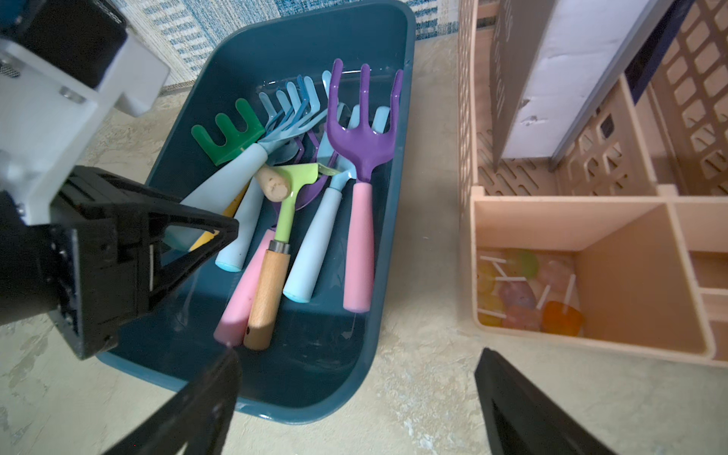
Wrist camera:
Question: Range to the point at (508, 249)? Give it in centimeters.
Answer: 20.0 centimeters

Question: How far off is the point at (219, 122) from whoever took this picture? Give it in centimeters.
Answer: 29.5 centimeters

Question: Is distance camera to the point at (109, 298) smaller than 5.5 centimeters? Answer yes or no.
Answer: No

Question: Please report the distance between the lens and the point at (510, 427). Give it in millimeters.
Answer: 82 millimeters

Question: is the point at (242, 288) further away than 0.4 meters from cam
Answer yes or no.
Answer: No

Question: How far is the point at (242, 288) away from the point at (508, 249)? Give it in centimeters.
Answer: 23.1 centimeters

